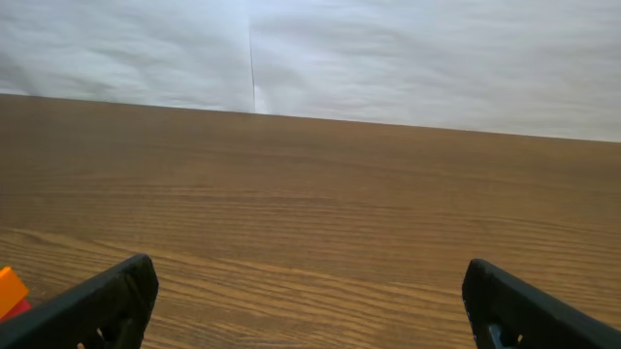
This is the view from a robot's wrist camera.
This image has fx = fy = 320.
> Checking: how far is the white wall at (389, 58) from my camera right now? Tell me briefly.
Around 560 millimeters.
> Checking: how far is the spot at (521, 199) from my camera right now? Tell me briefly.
Around 424 millimeters.
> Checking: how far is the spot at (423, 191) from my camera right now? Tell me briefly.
Around 437 millimeters.
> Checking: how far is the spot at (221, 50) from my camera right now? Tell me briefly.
Around 604 millimeters.
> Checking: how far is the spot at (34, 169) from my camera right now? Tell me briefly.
Around 471 millimeters.
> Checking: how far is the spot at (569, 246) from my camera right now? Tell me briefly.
Around 350 millimeters.
